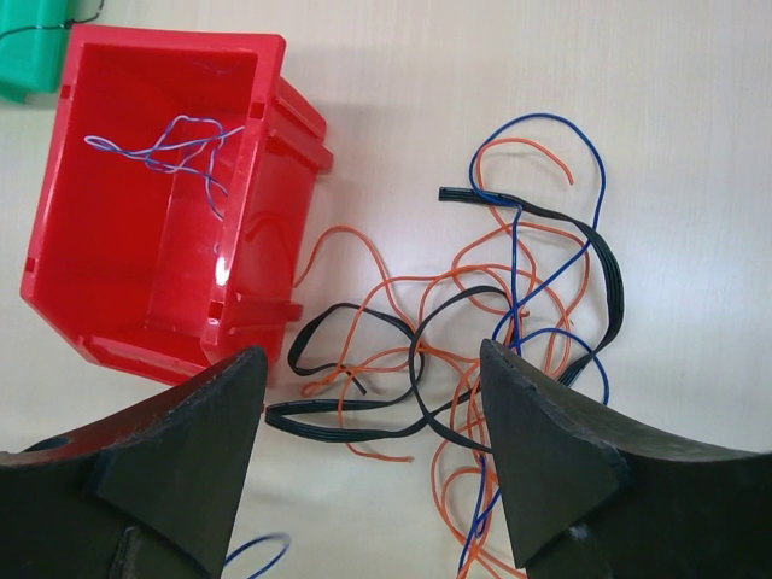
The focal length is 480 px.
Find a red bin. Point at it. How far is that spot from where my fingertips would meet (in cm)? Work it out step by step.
Where the fingertips would meet: pixel (371, 354), depth ≈ 14.9 cm
Red bin: pixel (159, 286), depth ≈ 30.4 cm
Forward = object depth − fingertip depth = 30.4 − 14.9 = 15.5 cm
Right of the fingertips ≈ -14.1 cm
Down from the fingertips ≈ -2.3 cm
Distance = √(forward² + right² + down²) = √(15.5² + (-14.1)² + (-2.3)²) = 21.1 cm
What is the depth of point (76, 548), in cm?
6.2
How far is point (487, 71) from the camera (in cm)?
25.6
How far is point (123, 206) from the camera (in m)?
0.27
